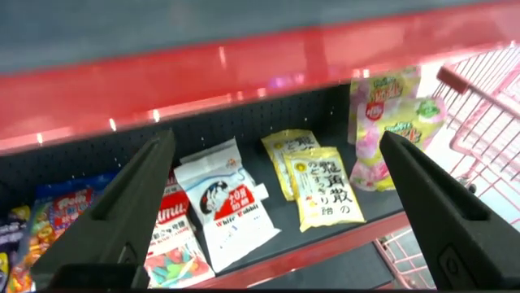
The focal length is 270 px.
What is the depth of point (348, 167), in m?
0.614
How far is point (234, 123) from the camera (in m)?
0.620
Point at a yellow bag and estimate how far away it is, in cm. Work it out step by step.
Location: (323, 194)
Edge pixels: (295, 194), (348, 182)
Size in the image = √((348 − 295)² + (194 − 182)²) = 54 px
Physical size ≈ 11.9 cm
Distance = focal length × physical size ÷ size in the image = 270 × 11.9 ÷ 54 = 59.5 cm
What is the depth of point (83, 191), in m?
0.539
